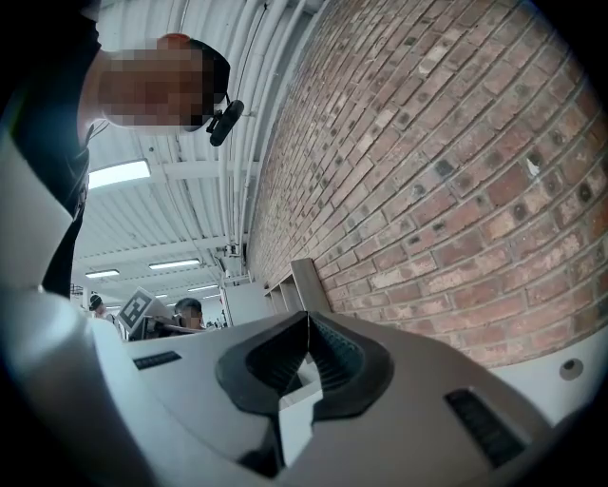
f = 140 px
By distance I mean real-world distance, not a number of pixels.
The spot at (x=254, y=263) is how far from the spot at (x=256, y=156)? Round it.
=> approx. 190 centimeters
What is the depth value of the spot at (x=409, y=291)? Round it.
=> approx. 36 centimeters
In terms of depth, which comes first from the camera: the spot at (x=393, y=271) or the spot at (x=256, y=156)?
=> the spot at (x=393, y=271)
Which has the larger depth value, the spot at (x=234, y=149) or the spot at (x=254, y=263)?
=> the spot at (x=254, y=263)
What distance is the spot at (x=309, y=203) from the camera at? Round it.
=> approx. 75 centimeters
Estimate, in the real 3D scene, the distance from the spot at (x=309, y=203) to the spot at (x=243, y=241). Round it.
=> approx. 287 centimeters
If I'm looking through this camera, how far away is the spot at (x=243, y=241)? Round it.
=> approx. 320 centimeters
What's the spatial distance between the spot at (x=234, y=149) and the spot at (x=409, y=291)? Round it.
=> approx. 194 centimeters
